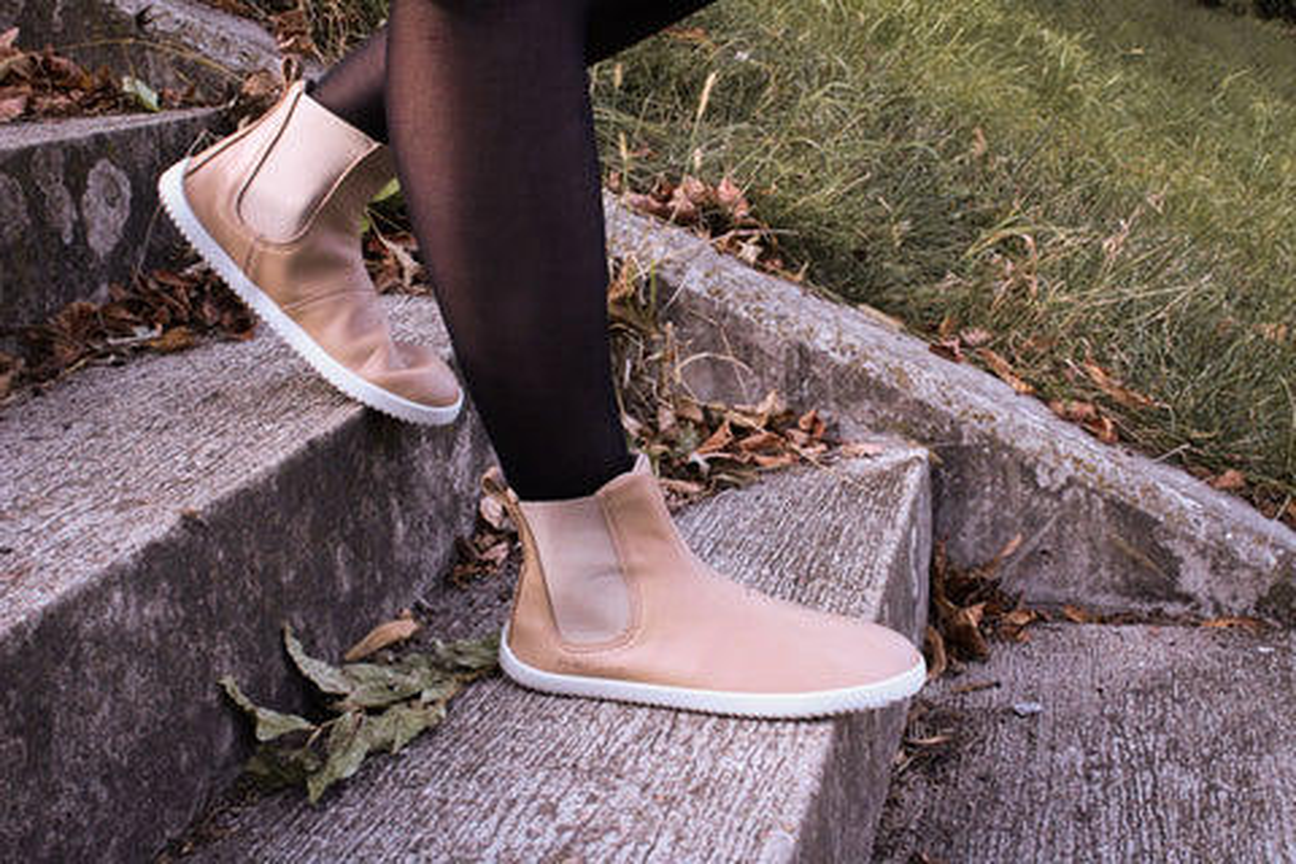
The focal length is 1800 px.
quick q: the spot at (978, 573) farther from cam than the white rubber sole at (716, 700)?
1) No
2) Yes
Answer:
2
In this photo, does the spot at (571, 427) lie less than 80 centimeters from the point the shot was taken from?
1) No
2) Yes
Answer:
1
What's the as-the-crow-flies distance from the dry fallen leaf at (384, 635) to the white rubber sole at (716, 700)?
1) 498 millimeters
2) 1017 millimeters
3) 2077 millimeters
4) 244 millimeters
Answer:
4
